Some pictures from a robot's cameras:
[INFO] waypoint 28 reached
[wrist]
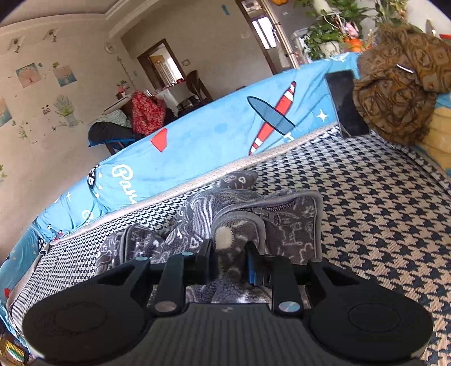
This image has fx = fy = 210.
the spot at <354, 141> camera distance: 0.375 m
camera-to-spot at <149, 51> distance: 3.545 m
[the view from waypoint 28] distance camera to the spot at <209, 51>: 3.505 m
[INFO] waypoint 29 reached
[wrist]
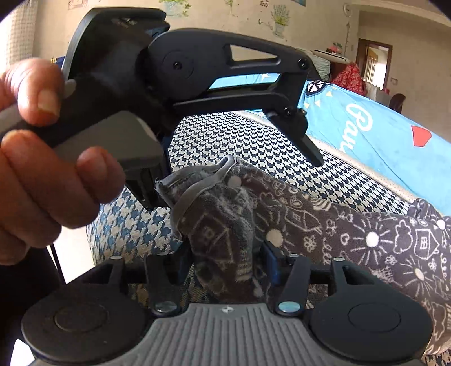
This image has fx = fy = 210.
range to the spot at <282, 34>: 1.810 m
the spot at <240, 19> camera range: 1.522 m
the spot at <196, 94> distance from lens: 0.082 m
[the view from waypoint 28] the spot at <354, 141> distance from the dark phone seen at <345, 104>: 0.099 m
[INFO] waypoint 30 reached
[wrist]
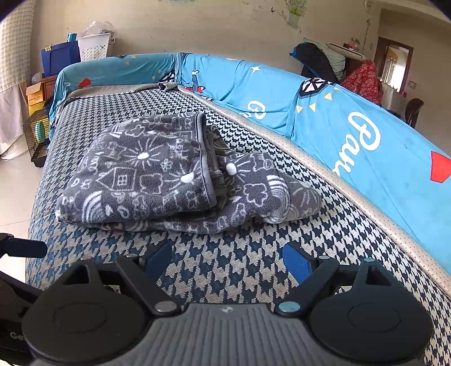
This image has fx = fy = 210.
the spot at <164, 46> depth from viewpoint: 1.348 m
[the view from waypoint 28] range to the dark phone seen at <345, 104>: 0.394 m
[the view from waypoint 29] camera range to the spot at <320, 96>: 0.476 m
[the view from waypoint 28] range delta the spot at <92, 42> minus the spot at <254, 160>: 1.609 m
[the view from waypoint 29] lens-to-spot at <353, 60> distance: 2.682 m
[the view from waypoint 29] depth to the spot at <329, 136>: 0.471 m
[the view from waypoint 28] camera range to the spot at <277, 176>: 0.404 m
